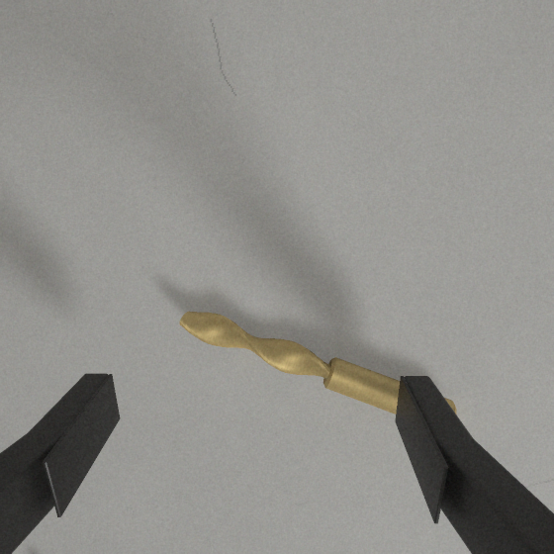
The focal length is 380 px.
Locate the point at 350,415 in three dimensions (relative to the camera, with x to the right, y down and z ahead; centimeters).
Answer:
(3.1, 5.9, 16.2)

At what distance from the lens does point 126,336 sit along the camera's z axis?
168 mm

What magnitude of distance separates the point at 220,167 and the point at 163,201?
28mm

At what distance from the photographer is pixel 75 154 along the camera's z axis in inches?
6.40

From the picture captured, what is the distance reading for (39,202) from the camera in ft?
0.546

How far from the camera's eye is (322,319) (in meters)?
0.159

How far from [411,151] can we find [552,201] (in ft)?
0.185

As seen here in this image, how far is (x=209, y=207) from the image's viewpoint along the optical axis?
0.159 metres

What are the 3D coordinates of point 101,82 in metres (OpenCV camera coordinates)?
(-0.073, -0.081, 0.158)

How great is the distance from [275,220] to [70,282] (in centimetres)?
9.5

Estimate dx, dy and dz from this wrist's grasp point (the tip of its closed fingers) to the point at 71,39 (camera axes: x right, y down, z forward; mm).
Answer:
(-77, -143, 19)

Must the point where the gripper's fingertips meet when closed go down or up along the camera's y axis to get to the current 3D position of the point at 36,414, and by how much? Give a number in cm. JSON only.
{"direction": "down", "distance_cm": 2.0}

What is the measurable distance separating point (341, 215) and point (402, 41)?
6.9cm

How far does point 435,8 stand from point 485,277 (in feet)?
0.340

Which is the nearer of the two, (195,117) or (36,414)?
(195,117)

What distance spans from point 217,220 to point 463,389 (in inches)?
4.84

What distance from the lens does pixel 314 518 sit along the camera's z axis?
16.8 centimetres

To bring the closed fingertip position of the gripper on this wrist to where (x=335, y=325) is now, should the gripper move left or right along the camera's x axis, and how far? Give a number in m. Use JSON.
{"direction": "right", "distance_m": 0.032}

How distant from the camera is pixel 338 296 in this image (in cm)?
15.7

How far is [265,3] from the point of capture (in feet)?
0.488

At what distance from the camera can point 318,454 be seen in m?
0.165

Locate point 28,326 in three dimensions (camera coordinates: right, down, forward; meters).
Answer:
(-0.113, 0.023, 0.173)

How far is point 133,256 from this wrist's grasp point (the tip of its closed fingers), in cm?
8.0
